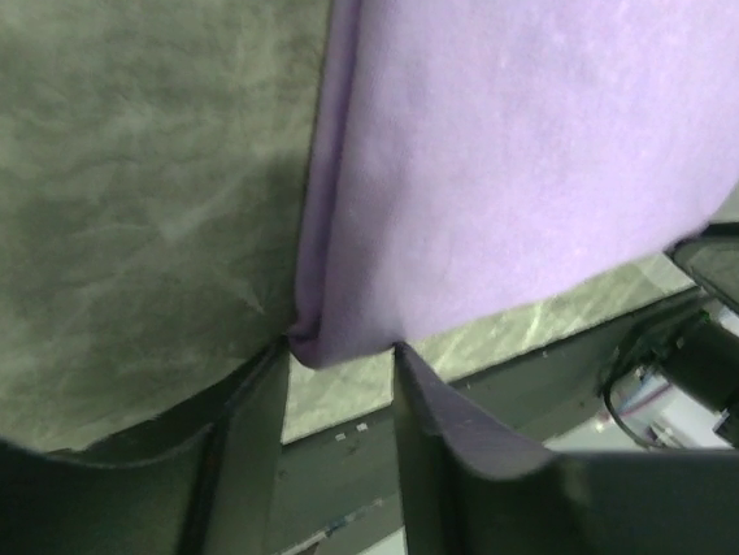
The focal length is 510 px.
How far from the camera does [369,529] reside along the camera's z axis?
0.871ft

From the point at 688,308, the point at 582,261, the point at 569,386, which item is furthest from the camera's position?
the point at 688,308

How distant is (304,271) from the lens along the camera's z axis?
0.443 feet

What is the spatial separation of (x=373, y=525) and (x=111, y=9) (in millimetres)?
258

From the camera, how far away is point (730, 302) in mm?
255

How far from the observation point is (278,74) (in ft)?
0.338

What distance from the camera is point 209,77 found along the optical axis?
0.312 feet

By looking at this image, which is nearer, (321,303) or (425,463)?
(425,463)

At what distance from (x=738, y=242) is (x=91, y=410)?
281mm

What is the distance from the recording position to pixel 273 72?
0.335 feet

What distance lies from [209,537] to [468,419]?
0.151 ft

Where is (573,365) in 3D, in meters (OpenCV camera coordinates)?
(0.132, 0.057, 0.329)

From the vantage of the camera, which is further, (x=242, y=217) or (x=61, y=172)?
(x=242, y=217)

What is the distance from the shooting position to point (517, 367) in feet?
0.885

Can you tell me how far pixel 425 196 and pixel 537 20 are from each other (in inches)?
1.94

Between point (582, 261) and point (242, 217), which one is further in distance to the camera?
point (582, 261)

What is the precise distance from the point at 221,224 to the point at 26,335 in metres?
0.046

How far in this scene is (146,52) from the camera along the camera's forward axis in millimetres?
86

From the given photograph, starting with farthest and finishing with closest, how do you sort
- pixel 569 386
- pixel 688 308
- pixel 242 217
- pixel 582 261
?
pixel 688 308
pixel 569 386
pixel 582 261
pixel 242 217

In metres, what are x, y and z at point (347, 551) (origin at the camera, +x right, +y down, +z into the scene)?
(-0.012, 0.146, 0.266)

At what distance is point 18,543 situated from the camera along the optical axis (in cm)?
3.7

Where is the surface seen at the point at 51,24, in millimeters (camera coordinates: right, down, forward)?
(-48, -39, 77)

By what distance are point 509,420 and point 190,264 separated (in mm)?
251
